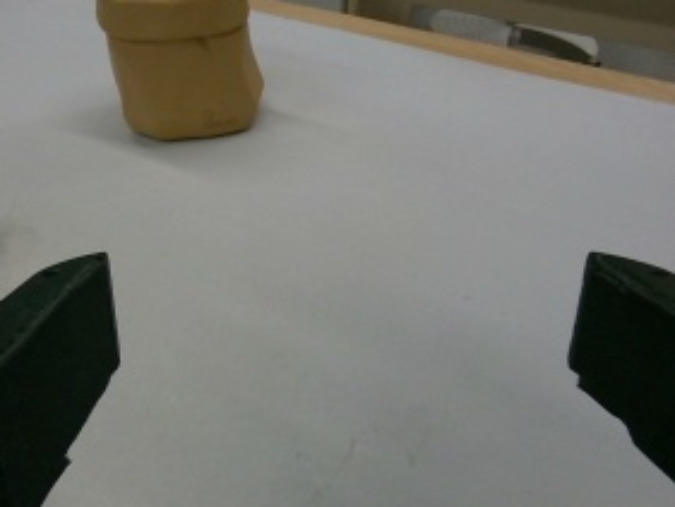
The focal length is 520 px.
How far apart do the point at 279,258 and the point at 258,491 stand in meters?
0.096

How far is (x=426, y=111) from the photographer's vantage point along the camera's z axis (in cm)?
32.4

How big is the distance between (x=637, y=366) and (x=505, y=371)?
10.4 cm

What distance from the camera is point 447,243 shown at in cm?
23.3

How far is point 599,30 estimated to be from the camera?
123.1cm

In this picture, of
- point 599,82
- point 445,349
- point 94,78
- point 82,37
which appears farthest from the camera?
point 599,82

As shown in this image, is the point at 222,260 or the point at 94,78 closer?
the point at 222,260

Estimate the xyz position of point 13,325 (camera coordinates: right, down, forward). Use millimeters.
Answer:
(-43, 10, 66)

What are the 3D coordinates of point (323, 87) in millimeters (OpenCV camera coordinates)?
(-10, -109, 341)

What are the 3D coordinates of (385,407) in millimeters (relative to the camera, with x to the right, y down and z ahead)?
(15, 50, 172)

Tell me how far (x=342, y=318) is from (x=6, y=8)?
0.429 metres

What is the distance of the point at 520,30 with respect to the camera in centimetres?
171.9

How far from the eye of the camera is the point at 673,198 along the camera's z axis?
270 millimetres

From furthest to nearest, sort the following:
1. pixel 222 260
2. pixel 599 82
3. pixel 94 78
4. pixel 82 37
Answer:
pixel 599 82, pixel 82 37, pixel 94 78, pixel 222 260

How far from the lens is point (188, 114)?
26.7cm

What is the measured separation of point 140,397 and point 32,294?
10.2 centimetres

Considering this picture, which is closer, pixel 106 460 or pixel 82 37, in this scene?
pixel 106 460

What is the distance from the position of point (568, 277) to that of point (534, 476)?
9.3 cm

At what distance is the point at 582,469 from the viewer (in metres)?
0.162

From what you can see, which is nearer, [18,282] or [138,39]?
[18,282]

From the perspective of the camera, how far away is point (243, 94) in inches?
10.77

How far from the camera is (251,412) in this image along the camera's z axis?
0.166 meters

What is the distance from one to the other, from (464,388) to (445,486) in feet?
0.115
